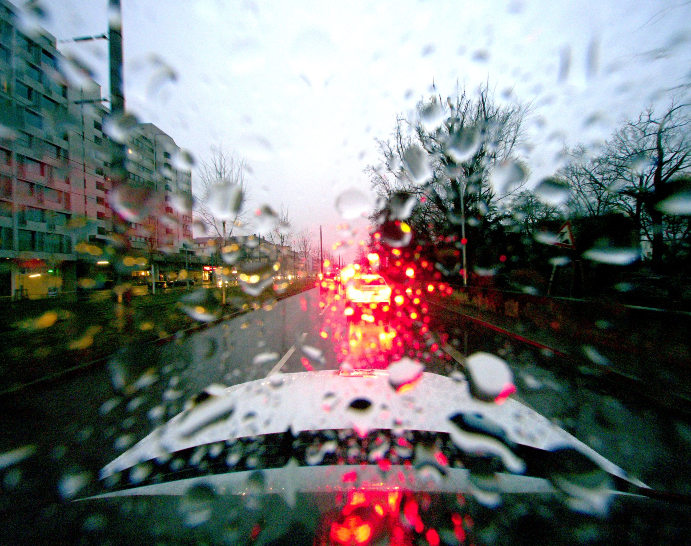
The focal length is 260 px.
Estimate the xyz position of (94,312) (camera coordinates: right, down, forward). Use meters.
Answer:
(-10.23, 1.60, 10.32)

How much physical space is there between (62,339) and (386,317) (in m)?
8.80

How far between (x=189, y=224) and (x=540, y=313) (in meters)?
90.3

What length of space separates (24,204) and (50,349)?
41.0m

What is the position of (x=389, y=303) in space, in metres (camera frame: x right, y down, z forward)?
(1.47, 1.19, 9.83)

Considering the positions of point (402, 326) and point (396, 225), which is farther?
point (396, 225)

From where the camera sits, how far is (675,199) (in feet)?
18.2

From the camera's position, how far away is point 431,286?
1588 cm

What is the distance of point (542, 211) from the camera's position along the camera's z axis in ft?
23.3

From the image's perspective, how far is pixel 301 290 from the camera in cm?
2177

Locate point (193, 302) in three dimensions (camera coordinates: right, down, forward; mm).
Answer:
(-8284, 1609, 13703)

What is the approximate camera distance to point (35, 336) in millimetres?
6326

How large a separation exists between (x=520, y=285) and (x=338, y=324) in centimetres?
857

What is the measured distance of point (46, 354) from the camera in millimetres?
4824

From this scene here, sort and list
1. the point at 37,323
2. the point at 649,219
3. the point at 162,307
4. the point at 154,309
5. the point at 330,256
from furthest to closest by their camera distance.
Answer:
the point at 330,256 > the point at 162,307 > the point at 154,309 > the point at 37,323 > the point at 649,219

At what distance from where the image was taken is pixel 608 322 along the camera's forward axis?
15.6ft

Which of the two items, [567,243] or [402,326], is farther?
[402,326]

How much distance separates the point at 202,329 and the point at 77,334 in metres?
2.82

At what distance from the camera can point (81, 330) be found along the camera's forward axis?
22.7 ft

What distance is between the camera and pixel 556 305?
19.8 ft

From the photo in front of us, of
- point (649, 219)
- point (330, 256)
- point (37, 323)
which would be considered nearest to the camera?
point (649, 219)

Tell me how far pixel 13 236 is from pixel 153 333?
143ft

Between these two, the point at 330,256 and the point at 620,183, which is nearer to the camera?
the point at 620,183
